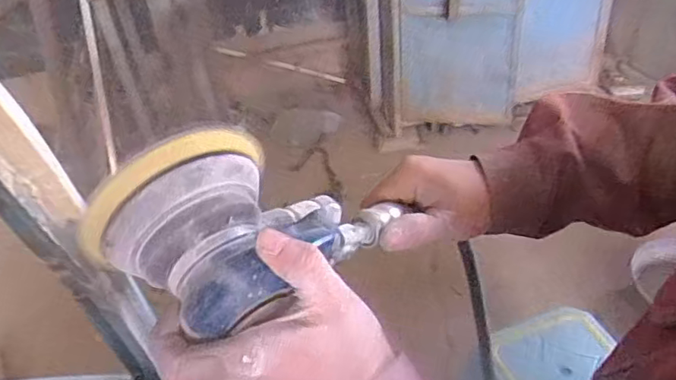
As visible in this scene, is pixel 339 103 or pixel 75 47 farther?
pixel 339 103

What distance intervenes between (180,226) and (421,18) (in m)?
2.199

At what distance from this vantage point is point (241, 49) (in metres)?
2.822

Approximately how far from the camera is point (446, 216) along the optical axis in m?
0.413

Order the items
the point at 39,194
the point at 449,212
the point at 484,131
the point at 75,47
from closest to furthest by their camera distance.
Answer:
the point at 39,194 → the point at 449,212 → the point at 75,47 → the point at 484,131

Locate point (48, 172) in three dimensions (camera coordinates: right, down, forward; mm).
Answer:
(-142, -8, 278)

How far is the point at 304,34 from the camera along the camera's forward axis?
9.287ft

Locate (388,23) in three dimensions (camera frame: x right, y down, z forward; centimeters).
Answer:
(21.0, -69.2, 236.0)

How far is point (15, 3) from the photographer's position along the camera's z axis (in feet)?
7.674

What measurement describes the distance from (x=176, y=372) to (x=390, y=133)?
8.040 ft

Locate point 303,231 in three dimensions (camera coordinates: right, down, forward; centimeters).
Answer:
(-2.1, 2.5, 34.2)

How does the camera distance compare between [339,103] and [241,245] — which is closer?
[241,245]

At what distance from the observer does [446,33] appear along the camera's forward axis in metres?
2.426

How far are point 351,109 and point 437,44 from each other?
61.1 centimetres

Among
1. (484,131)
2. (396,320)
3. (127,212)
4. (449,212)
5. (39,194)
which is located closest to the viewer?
(39,194)

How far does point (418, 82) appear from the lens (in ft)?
8.521

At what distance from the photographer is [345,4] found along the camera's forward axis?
2.699m

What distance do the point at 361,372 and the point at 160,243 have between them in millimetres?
131

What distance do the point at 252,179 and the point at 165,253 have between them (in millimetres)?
68

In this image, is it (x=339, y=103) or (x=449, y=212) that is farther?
(x=339, y=103)

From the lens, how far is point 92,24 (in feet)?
7.072

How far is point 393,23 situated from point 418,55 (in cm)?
21.5

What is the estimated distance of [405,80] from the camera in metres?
2.573
